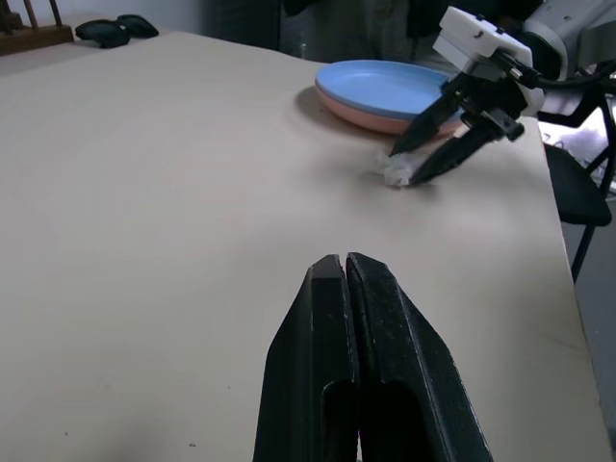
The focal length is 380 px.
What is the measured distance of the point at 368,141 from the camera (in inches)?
15.11

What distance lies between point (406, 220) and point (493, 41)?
13.4cm

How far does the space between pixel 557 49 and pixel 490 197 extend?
127 millimetres

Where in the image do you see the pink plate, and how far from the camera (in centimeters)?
(386, 122), 38.2 centimeters

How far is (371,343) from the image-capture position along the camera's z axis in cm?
6.4

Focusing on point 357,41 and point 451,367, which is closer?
point 451,367

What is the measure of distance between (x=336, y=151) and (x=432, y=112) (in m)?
0.092

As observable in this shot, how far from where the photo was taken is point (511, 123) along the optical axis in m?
0.282

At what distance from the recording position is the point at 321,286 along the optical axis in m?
0.076

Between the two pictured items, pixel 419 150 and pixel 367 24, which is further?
pixel 367 24

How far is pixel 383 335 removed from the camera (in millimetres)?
65

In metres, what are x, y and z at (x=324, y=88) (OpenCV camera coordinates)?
(0.017, -0.156, 0.407)

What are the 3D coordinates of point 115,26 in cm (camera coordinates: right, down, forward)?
(-30.7, -32.7, 59.1)

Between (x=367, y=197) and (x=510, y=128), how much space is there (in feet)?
0.387

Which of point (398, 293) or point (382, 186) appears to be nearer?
point (398, 293)

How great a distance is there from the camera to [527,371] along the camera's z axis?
0.195m

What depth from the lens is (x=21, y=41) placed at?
0.513 meters

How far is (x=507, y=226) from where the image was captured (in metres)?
0.293
